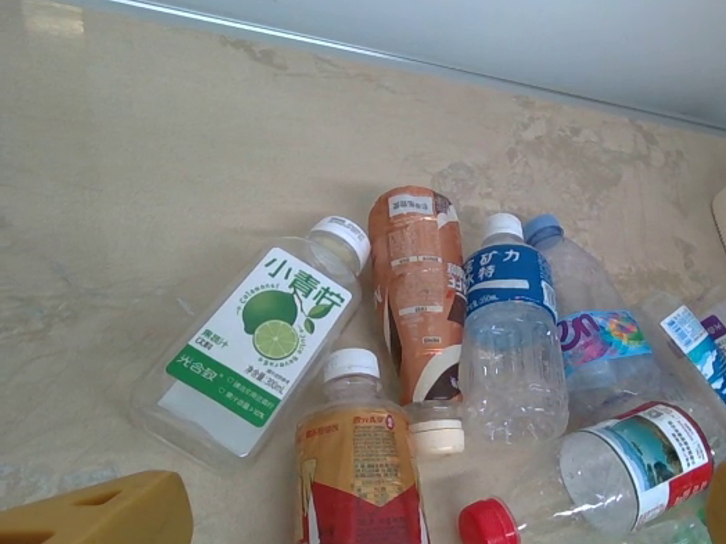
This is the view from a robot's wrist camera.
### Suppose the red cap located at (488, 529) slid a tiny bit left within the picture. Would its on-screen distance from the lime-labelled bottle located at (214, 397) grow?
no

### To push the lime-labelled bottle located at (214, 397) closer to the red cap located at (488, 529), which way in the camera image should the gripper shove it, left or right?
right

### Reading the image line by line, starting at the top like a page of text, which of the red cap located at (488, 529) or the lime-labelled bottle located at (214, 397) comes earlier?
the lime-labelled bottle

